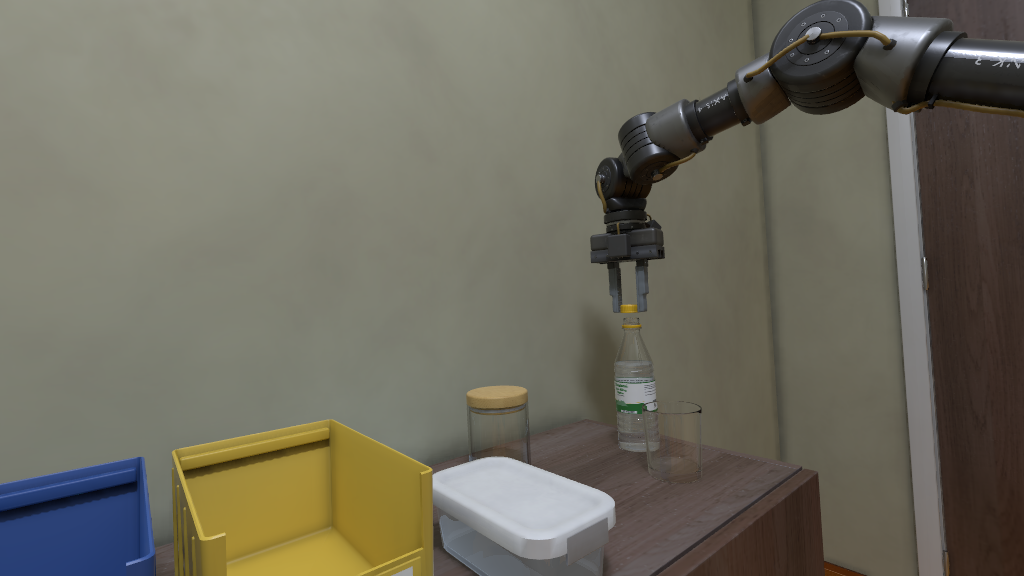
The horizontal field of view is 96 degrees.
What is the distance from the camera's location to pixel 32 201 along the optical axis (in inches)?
18.47

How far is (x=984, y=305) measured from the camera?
1.195m

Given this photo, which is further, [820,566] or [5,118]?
[820,566]

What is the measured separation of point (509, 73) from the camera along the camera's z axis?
888 millimetres

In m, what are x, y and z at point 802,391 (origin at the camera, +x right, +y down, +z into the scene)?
(0.957, 0.341, 1.527)

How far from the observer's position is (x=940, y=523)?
1267mm

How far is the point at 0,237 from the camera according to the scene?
0.454m

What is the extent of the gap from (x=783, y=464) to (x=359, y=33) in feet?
2.905

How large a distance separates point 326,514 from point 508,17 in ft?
2.902

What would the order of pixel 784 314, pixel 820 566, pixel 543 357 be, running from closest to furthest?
pixel 820 566
pixel 543 357
pixel 784 314

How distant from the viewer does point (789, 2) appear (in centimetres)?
153.3

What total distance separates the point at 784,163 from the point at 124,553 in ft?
5.974

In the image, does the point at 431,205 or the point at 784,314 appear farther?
the point at 784,314

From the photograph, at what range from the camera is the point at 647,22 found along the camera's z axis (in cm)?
120.1

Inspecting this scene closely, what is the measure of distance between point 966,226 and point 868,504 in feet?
2.760

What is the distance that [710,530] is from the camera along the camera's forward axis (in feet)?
1.596

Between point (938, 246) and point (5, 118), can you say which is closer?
point (5, 118)

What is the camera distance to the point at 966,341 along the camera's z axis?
4.010 feet

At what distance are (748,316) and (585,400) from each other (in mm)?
801

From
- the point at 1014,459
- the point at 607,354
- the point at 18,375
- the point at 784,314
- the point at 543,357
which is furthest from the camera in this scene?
the point at 784,314

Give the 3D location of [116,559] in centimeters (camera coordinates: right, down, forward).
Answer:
(-34.8, 23.9, 40.8)

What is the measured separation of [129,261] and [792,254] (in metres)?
1.704

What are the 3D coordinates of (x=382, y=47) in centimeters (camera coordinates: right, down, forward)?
(-20.2, -37.5, 72.3)
